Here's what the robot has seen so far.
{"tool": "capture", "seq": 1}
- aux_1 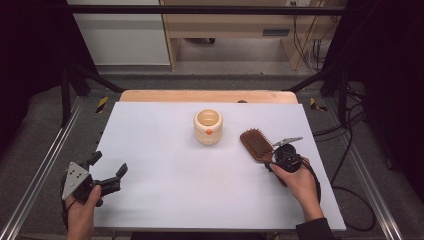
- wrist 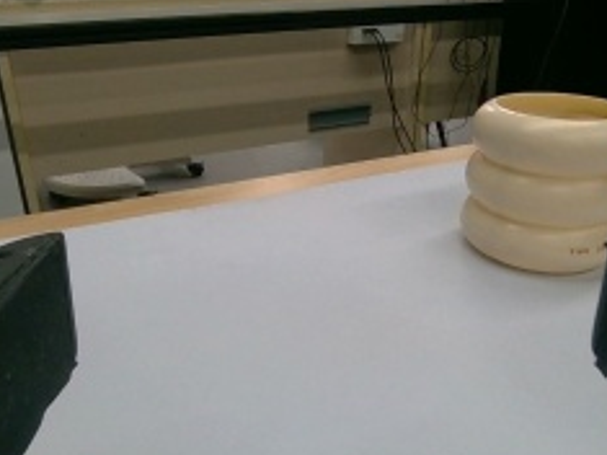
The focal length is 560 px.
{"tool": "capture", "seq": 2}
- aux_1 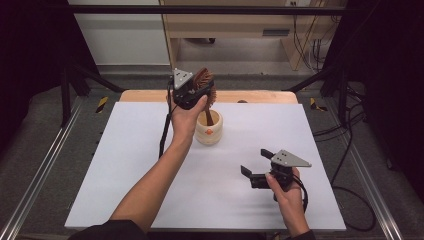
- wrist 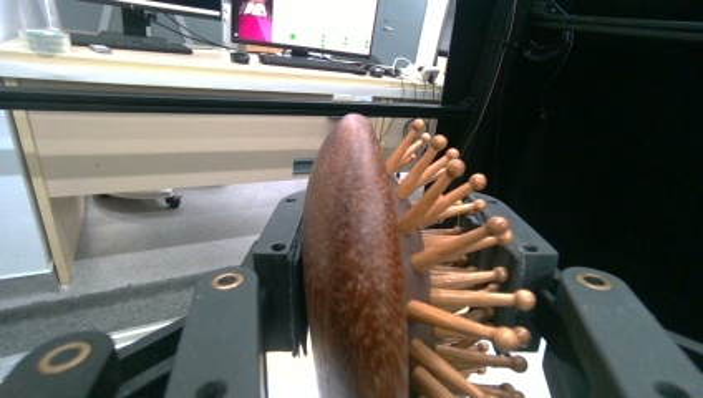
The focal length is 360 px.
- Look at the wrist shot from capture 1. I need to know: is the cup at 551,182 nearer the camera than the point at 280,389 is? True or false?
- False.
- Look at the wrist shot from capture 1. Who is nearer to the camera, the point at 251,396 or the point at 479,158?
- The point at 251,396.
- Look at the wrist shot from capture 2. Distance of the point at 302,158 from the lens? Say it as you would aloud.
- One thousand four hundred twenty-eight millimetres.
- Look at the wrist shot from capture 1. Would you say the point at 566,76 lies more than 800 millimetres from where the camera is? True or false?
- True.
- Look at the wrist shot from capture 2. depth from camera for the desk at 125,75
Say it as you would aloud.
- Nine hundred eighty-one millimetres.
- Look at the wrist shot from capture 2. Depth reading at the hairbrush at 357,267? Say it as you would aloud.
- Sixty-six millimetres.
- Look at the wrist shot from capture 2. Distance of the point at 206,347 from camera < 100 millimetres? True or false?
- True.
